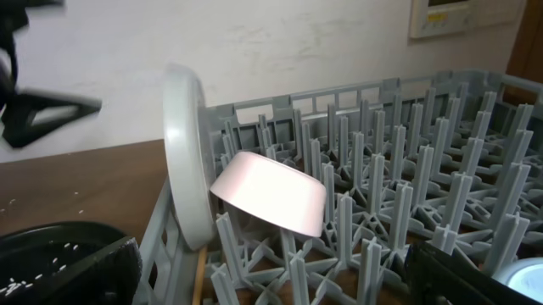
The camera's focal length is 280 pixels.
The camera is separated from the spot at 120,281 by 83 mm.
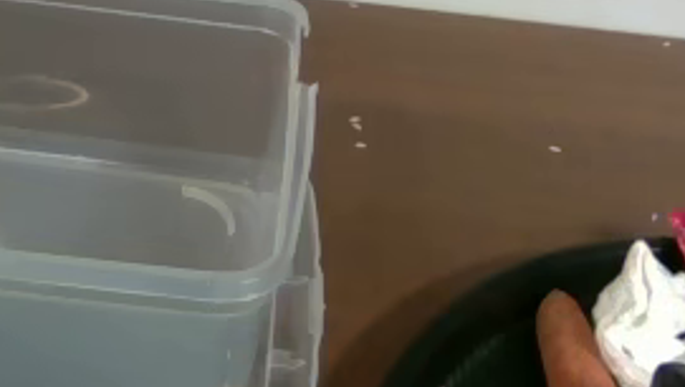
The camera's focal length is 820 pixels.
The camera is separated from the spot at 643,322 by 331 mm.
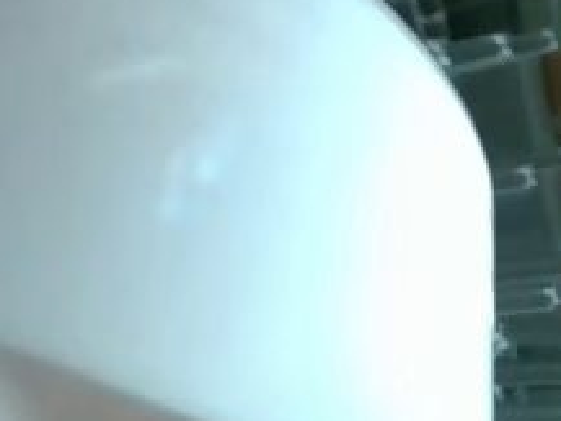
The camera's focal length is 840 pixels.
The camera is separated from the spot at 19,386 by 148 mm.
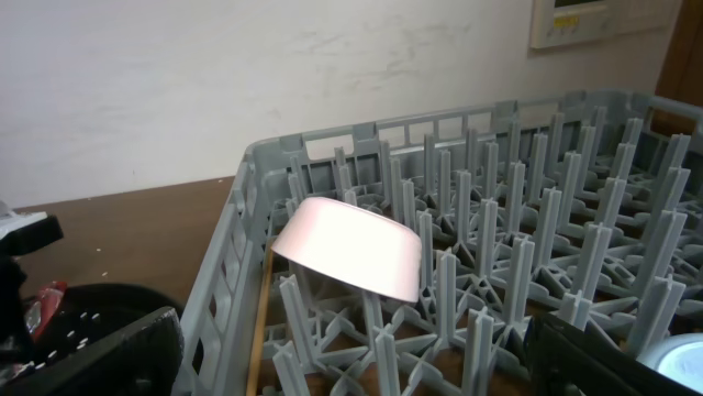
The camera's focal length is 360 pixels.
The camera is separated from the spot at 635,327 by 227 mm.
